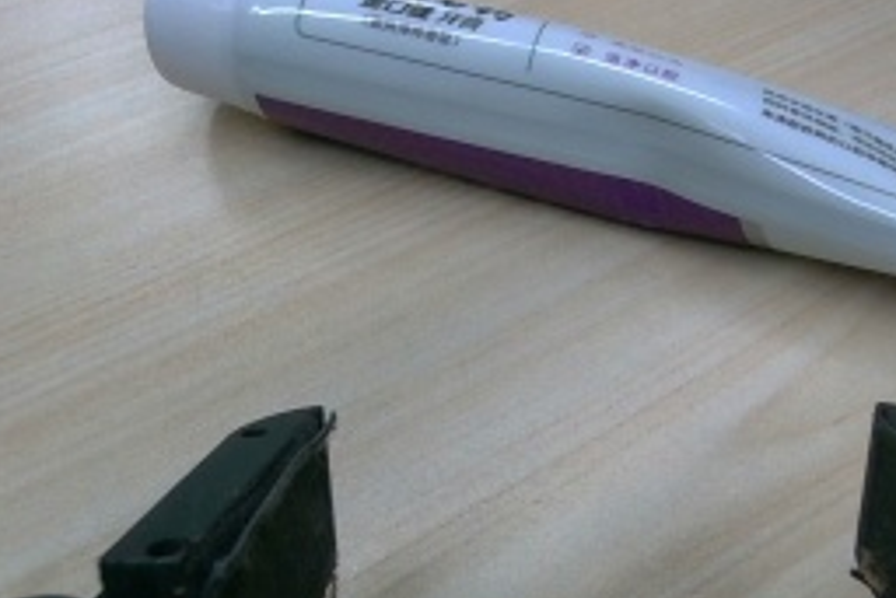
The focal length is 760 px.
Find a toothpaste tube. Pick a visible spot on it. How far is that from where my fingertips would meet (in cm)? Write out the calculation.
Where the fingertips would meet: at (603, 446), depth ~ 11.4 cm
Toothpaste tube: at (638, 134), depth ~ 14.2 cm
Ahead = object depth - fingertip depth = 14.2 - 11.4 = 2.8 cm
Right of the fingertips ~ 0.9 cm
Down from the fingertips ~ -5.6 cm
Distance = sqrt(ahead**2 + right**2 + down**2) = sqrt(2.8**2 + 0.9**2 + (-5.6)**2) = 6.3 cm
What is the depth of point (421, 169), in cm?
16.3
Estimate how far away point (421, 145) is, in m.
0.152
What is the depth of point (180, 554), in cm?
6.2
